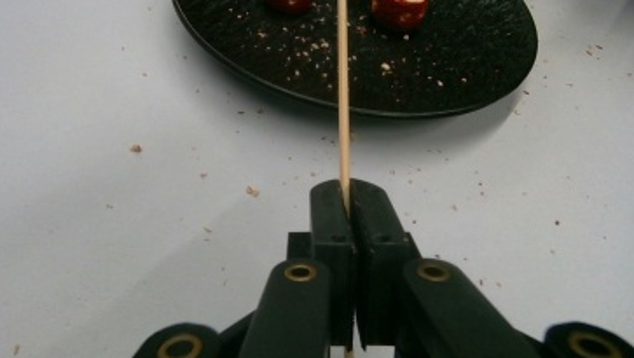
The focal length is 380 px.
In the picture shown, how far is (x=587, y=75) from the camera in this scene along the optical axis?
24.4 centimetres

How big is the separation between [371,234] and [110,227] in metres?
0.11

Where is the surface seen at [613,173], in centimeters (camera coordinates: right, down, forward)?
(15.1, -0.3, 19.6)

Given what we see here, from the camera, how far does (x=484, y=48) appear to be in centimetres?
21.8

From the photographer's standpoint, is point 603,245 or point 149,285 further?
point 603,245

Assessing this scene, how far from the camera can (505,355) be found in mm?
51

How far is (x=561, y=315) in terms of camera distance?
14.7 cm

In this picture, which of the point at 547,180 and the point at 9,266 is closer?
the point at 9,266

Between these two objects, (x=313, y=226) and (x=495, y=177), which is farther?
(x=495, y=177)

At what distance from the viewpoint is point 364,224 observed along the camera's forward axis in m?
0.08

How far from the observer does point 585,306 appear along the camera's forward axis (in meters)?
0.15

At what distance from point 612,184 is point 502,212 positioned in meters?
0.07

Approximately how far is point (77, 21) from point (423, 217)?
0.680ft

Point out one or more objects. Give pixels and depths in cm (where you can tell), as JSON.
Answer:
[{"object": "plate", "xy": [460, 60], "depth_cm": 21.1}, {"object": "skewer", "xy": [343, 86]}]

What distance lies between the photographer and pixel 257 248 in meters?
0.14

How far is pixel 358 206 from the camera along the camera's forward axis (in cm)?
9.0

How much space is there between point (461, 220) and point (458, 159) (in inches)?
1.37

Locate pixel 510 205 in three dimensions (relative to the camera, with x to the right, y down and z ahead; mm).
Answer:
(88, 12, 175)
